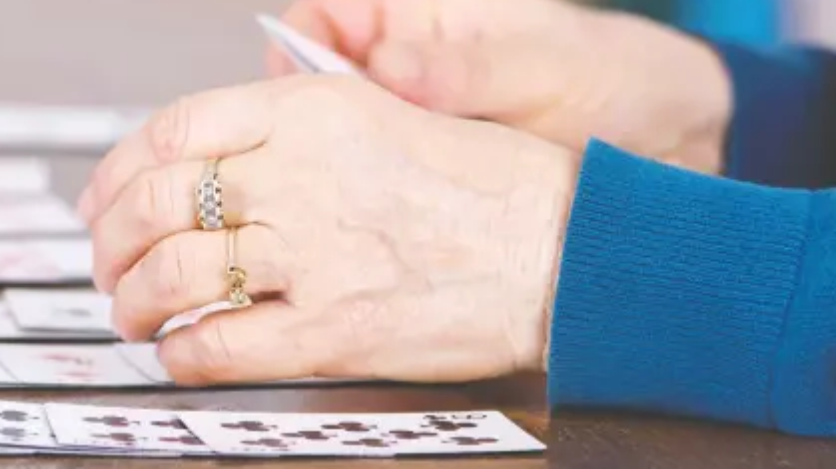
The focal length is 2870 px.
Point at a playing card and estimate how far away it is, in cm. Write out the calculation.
Pixel: (360, 432)
Endpoints: (180, 416), (543, 448)
Size in pixels = sqrt((543 - 180)**2 + (448 - 416)**2) = 364 px
Physical size ~ 9.5 cm
Depth = focal length * physical size / size in pixels = 2870 * 9.5 / 364 = 74.9 cm
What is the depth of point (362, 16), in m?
1.028
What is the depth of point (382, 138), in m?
0.808
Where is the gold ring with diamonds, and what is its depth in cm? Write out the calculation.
Pixel: (234, 274)
Endpoints: (228, 232), (240, 306)
Size in pixels = sqrt((240 - 228)**2 + (306 - 232)**2) = 75 px
Physical size ~ 2.1 cm
Depth = focal length * physical size / size in pixels = 2870 * 2.1 / 75 = 80.4 cm
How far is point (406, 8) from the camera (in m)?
1.028
